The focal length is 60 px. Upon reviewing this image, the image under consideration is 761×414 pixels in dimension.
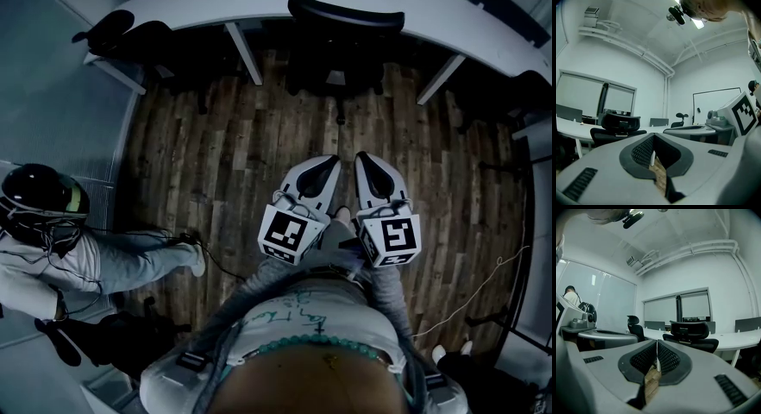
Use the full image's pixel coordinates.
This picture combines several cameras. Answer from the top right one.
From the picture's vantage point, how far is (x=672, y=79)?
247.0 cm

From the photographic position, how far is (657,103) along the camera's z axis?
1.961 meters

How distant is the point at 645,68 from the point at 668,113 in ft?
5.606

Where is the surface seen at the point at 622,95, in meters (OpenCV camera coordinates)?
(-0.916, -0.174, 1.403)

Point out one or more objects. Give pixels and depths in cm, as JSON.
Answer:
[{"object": "chair", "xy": [619, 125], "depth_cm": 34.6}]

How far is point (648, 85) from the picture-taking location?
5.907 feet

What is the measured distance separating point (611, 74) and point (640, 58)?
44.45 inches

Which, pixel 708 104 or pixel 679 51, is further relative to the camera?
pixel 679 51

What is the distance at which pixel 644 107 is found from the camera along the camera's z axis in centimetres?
161.6

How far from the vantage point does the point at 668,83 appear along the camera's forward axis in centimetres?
241.1

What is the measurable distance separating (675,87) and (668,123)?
4.576 ft

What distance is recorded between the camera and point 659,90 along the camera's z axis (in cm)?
206.3

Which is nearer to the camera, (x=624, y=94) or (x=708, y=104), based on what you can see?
(x=708, y=104)

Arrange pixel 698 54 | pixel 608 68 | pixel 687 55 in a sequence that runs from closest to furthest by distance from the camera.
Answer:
1. pixel 608 68
2. pixel 698 54
3. pixel 687 55

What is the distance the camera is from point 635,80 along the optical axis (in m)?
1.515

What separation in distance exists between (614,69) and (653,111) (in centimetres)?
153.0

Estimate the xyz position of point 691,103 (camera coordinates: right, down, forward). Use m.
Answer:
(1.003, 0.040, 1.745)

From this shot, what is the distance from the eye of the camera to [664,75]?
240.2cm
